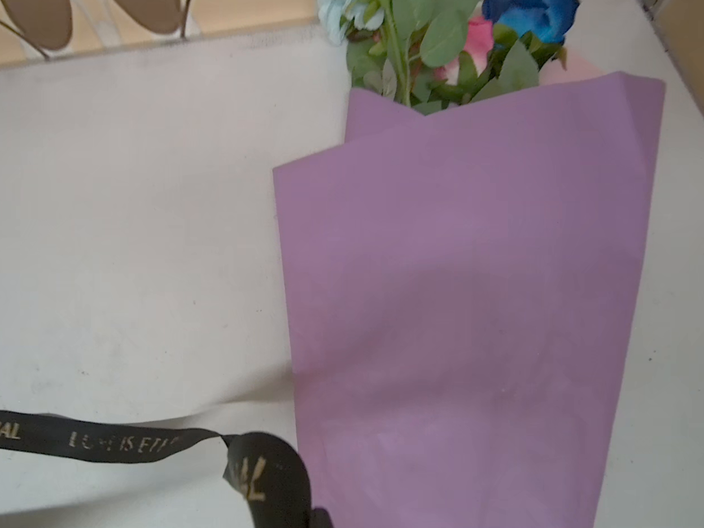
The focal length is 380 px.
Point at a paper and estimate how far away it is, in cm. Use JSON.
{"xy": [462, 230], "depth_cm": 27.5}
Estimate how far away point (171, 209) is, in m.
0.335
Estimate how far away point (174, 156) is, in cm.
35.5
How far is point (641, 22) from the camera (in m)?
0.367
